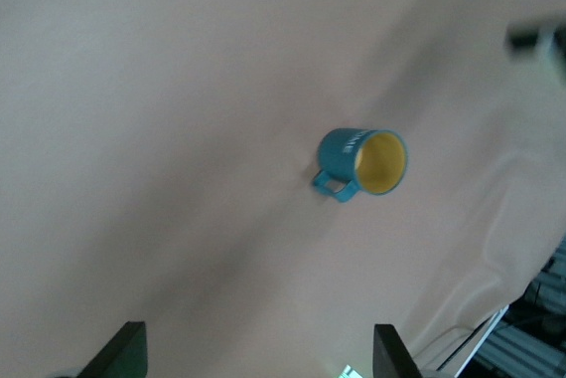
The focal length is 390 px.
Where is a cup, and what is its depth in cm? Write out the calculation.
Position in the image: (341, 153)
Endpoints: (318, 165), (407, 165)
Size in the image = 407 - 318 = 89 px
Physical size ~ 11.5 cm
Distance = focal length * physical size / size in the image = 390 * 11.5 / 89 = 50.4 cm
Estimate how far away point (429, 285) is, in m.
0.680
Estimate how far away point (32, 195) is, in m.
0.395
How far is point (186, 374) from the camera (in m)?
0.505
